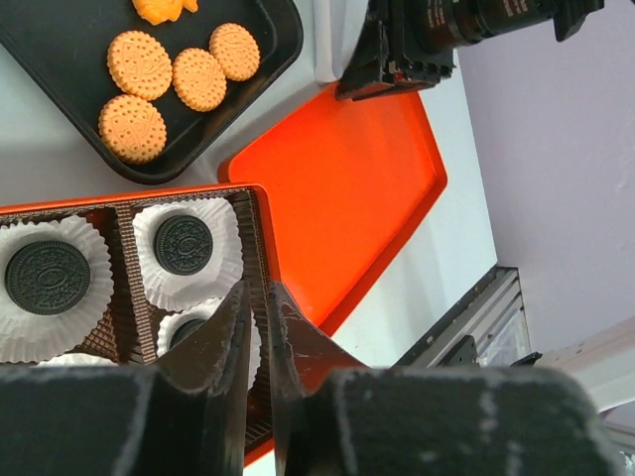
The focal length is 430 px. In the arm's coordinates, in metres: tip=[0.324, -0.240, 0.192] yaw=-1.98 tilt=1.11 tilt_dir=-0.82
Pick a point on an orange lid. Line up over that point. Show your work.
Orange lid: at (343, 164)
Going straight down, the gripper lands at: (100, 283)
Error right in the picture: about 0.264 m
Error up in the picture: about 0.126 m
Picture right, in the arm's axes = (cos(yaw), sin(yaw)) = (cos(-1.98), sin(-1.98)) = (-0.398, -0.917)
Picture up, in the arm's axes = (-sin(yaw), cos(yaw)) = (0.917, -0.398)
Move = error right * picture right + error up * picture up = 0.264 * (-0.398, -0.917) + 0.126 * (0.917, -0.398) = (0.010, -0.292) m
Target = tip + move = (0.324, -0.240) + (0.010, -0.292) = (0.334, -0.532) m
Length of the move = sqrt(0.010^2 + (-0.292)^2) = 0.292 m
Already lined up (within 0.02 m)? 0.292 >= 0.02, so no
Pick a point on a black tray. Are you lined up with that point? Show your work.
Black tray: at (55, 34)
Going straight down, the gripper lands at: (100, 283)
Error right in the picture: about -0.030 m
Error up in the picture: about 0.166 m
Picture right, in the arm's axes = (cos(yaw), sin(yaw)) = (cos(-1.98), sin(-1.98)) = (-0.398, -0.917)
Picture up, in the arm's axes = (-sin(yaw), cos(yaw)) = (0.917, -0.398)
Move = error right * picture right + error up * picture up = -0.030 * (-0.398, -0.917) + 0.166 * (0.917, -0.398) = (0.164, -0.039) m
Target = tip + move = (0.324, -0.240) + (0.164, -0.039) = (0.488, -0.279) m
Length of the move = sqrt(0.164^2 + (-0.039)^2) = 0.169 m
Lined up (within 0.02 m)? 0.169 >= 0.02, so no
